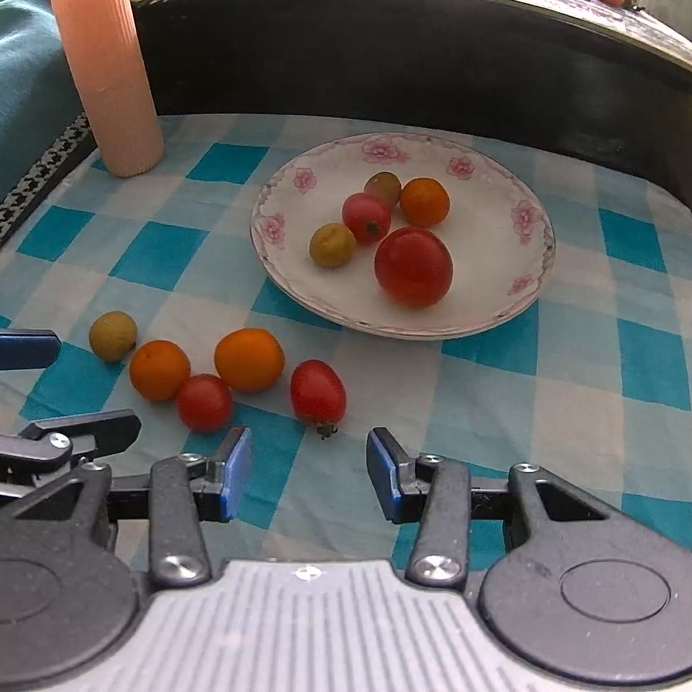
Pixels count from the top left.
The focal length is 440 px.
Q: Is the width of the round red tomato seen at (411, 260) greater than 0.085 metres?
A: No.
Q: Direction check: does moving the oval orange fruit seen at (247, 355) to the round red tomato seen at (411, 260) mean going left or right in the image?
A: Right.
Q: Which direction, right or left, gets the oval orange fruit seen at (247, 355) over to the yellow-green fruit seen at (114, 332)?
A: Left.
